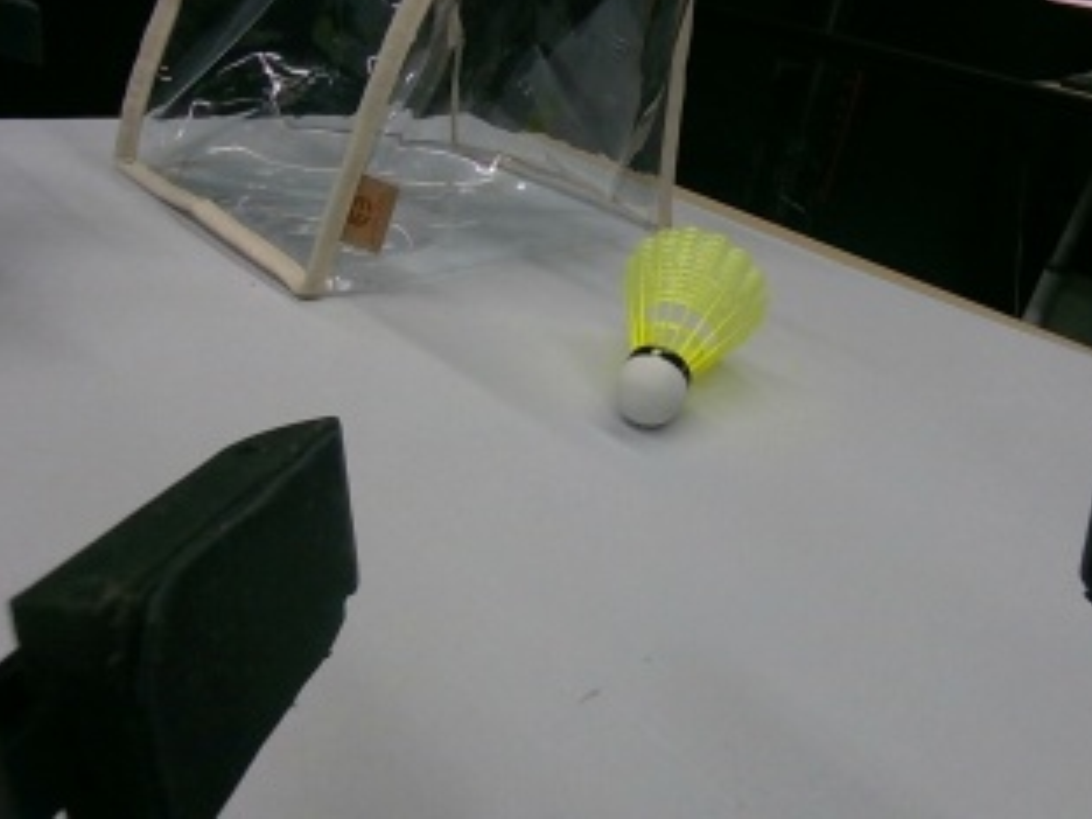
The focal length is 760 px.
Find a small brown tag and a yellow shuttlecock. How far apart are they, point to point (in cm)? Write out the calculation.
Small brown tag: pixel (372, 201), depth ≈ 33.5 cm
Yellow shuttlecock: pixel (694, 278), depth ≈ 30.8 cm
Offset in the image plane ≈ 14.6 cm
Depth offset = 33.5 − 30.8 = 2.7 cm
Total distance = √(offset in the image plane² + depth offset²) = √(14.6² + 2.7²) = 14.8 cm
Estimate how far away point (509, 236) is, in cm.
44.6
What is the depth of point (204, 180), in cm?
42.4
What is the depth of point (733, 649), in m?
0.20
